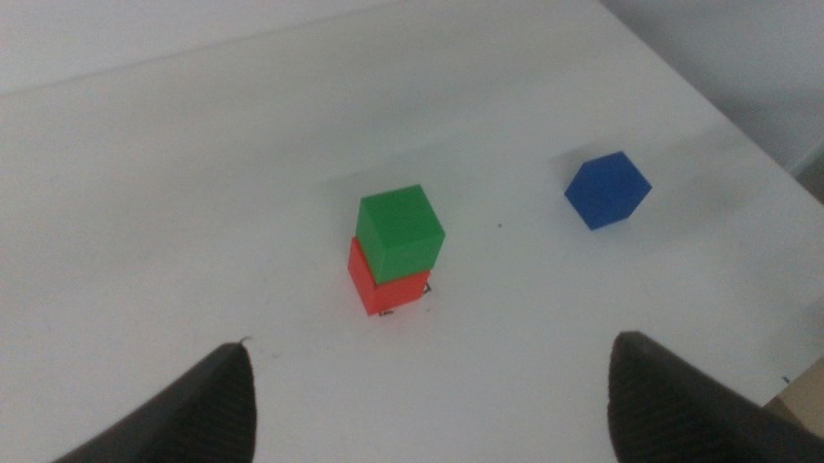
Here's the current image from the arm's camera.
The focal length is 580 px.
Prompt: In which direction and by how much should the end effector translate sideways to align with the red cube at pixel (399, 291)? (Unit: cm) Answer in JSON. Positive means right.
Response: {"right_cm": -1.4}

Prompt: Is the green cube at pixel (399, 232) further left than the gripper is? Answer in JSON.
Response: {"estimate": true}

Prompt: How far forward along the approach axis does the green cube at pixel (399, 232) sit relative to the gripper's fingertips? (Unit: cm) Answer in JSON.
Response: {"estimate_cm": 28.5}

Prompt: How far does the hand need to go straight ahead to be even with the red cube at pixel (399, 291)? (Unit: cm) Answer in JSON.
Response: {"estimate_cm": 32.0}

